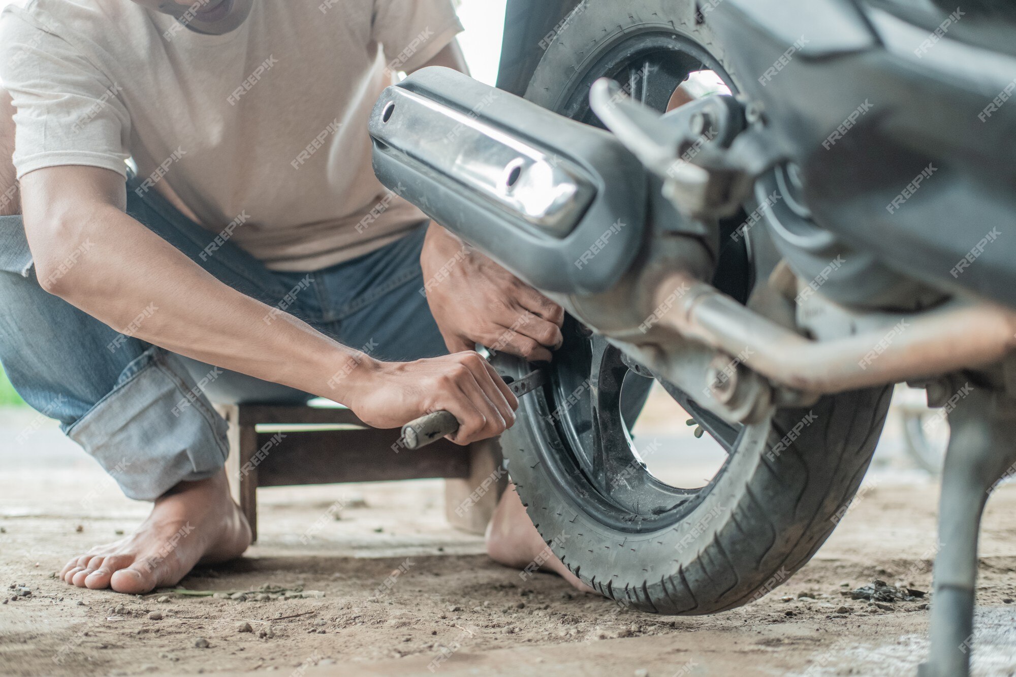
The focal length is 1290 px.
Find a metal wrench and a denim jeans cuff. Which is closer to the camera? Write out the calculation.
Metal wrench: at (450, 423), depth ≈ 123.2 cm
Denim jeans cuff: at (154, 428), depth ≈ 155.4 cm
Comparison: 123.2 < 155.4
Closer to the camera: metal wrench
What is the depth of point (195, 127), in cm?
159.7
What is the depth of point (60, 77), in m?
1.419
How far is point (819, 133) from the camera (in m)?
0.960
